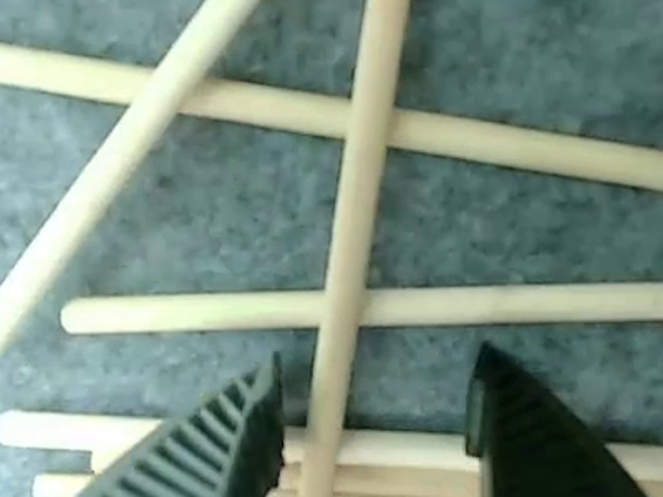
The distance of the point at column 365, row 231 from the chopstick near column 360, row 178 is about 0.8 centimetres.
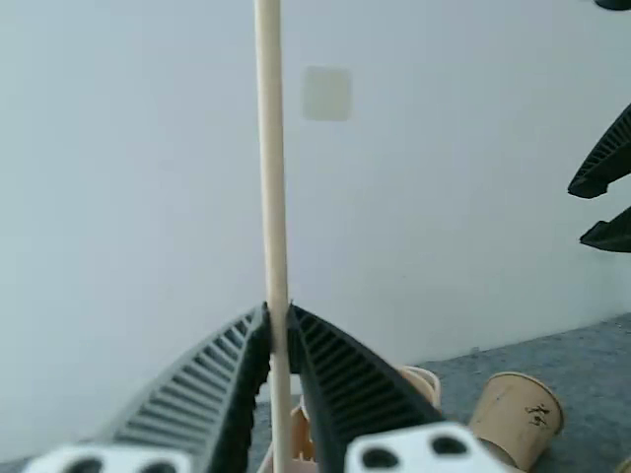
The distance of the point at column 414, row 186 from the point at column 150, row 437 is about 50.3 centimetres.
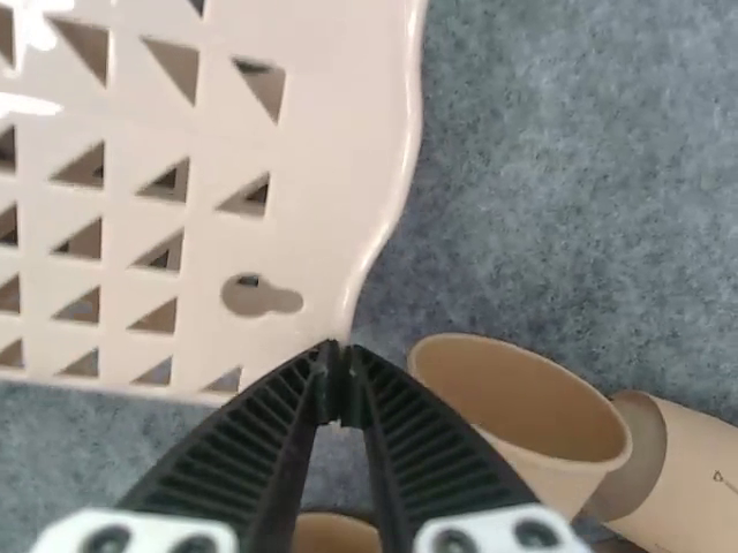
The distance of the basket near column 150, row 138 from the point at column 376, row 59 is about 5.4 centimetres.
